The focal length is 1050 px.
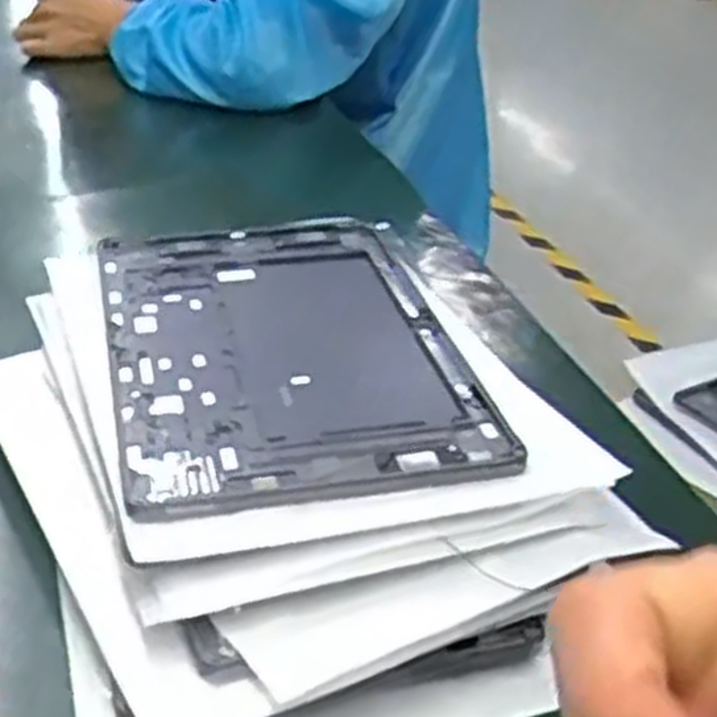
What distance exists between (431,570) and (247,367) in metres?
0.141

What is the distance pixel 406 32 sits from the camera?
3.358 feet

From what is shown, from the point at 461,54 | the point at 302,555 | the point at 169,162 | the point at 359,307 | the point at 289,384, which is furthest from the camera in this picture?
the point at 461,54

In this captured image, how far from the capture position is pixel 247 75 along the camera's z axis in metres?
0.922

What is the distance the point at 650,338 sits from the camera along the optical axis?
1.899 m

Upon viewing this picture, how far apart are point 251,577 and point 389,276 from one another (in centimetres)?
23.4

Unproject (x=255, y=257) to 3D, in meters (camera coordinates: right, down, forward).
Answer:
(-0.060, -0.058, 0.604)

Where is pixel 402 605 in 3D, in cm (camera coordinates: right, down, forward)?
(1.7, 9.6, 40.9)

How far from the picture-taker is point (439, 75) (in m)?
1.098

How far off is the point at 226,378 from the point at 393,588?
0.138m

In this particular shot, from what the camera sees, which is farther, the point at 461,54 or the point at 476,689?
the point at 461,54

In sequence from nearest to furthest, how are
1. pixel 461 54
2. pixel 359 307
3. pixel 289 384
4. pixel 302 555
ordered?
pixel 302 555
pixel 289 384
pixel 359 307
pixel 461 54

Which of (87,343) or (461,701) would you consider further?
(87,343)

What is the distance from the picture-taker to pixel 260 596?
397 millimetres

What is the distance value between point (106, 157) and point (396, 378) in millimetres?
524

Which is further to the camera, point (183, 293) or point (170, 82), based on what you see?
point (170, 82)

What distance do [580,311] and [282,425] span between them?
149.8 cm

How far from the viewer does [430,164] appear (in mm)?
1236

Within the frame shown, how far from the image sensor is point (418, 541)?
416 millimetres

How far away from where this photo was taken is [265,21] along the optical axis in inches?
35.50

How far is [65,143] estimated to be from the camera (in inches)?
36.66

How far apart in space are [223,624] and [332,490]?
6.8 centimetres

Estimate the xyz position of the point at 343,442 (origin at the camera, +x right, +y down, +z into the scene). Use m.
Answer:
(-0.007, 0.036, 0.450)
